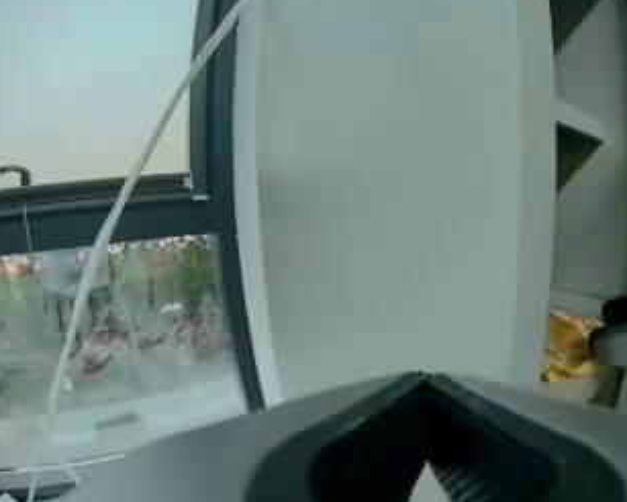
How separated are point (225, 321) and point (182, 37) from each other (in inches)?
26.99

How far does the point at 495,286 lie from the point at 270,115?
13.51 inches

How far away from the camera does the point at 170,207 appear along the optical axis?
0.677 m

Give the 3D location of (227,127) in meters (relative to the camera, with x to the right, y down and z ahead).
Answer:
(-0.197, -0.263, 0.669)

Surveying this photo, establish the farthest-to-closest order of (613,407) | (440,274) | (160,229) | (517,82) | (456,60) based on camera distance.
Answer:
(160,229) → (613,407) → (440,274) → (456,60) → (517,82)

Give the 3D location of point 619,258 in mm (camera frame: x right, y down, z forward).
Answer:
(326, 16, 227)

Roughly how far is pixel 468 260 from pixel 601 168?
294 mm

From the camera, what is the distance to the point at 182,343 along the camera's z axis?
87.7 cm

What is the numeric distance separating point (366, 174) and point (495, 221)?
0.296ft

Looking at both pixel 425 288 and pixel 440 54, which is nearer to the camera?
pixel 440 54

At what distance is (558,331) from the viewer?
182mm

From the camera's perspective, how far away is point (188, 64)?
26.48 inches

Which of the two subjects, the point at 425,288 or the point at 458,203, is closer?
the point at 458,203

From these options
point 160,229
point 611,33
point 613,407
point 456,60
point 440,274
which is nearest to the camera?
point 456,60

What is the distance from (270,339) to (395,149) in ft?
1.435

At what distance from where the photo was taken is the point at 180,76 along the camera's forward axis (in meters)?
0.674

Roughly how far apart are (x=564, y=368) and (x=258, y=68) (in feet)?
1.690

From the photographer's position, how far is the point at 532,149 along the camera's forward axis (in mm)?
84

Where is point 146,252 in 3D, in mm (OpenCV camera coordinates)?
(-413, 7, 773)

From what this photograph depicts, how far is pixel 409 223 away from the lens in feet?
0.477

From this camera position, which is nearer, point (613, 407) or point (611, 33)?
point (611, 33)

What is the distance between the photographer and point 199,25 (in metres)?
0.640

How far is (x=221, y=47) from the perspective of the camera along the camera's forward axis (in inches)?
24.61
